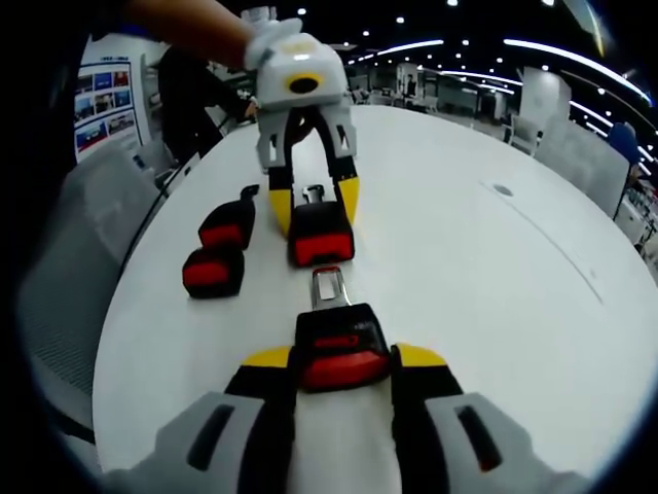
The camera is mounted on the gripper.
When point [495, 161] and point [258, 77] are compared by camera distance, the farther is point [495, 161].
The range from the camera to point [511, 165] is 417 mm.
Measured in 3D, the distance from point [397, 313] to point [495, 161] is 546 mm.
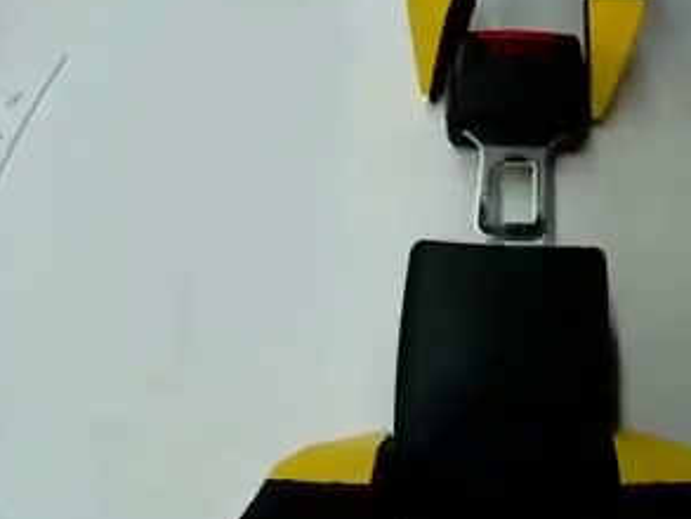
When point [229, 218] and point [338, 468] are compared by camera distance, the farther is point [229, 218].
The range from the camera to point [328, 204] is 177 mm.
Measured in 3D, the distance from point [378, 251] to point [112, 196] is 133 mm.
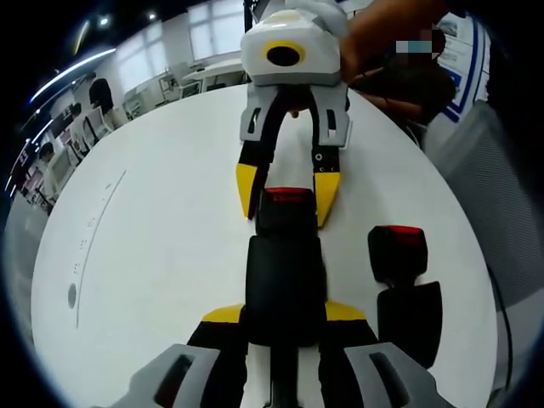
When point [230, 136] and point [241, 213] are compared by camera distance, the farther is point [230, 136].
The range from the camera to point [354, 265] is 137 mm.
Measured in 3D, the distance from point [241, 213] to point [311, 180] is 84 mm.
